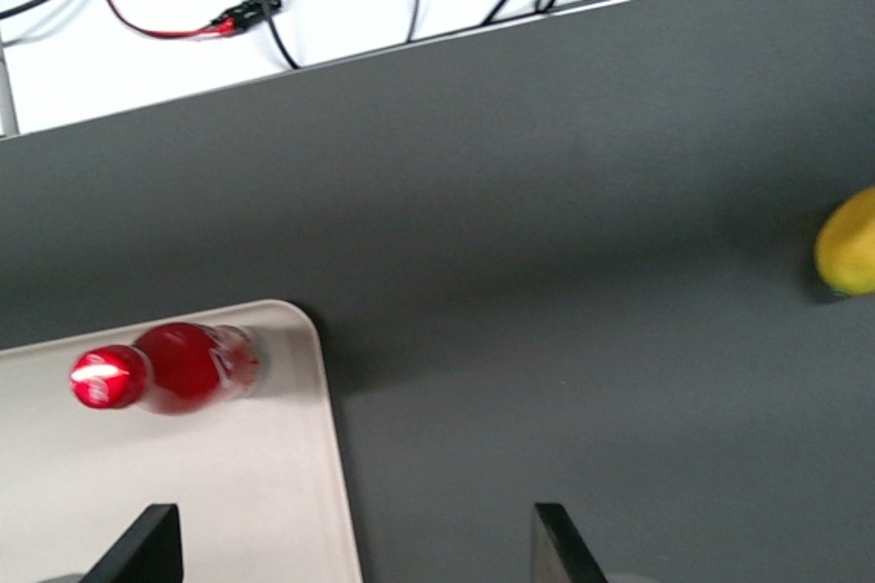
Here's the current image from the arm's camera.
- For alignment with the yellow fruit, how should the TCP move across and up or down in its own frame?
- 0.311 m right, 0.068 m up
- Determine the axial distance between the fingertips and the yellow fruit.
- about 0.246 m
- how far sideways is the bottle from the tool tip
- 0.092 m left
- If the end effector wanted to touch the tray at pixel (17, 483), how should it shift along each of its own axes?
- 0.265 m left, 0.110 m down, 0.268 m forward
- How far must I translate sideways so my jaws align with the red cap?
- 0.107 m left
